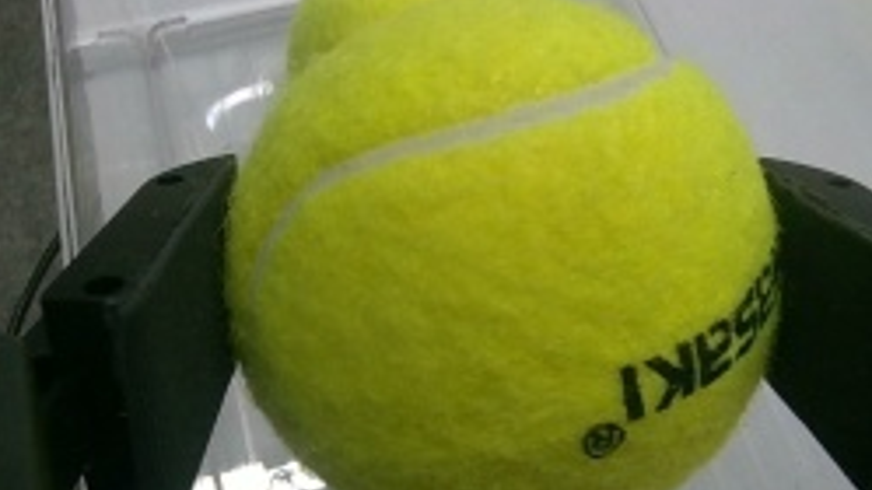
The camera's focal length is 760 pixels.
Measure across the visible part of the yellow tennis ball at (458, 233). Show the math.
Actual size ~ 6.7 cm
Edges: (248, 156), (767, 348)
Size in pixels = sqrt((767 - 248)**2 + (348 - 156)**2) = 553 px
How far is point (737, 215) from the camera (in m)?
0.09
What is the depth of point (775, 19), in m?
0.24
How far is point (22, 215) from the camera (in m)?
0.96
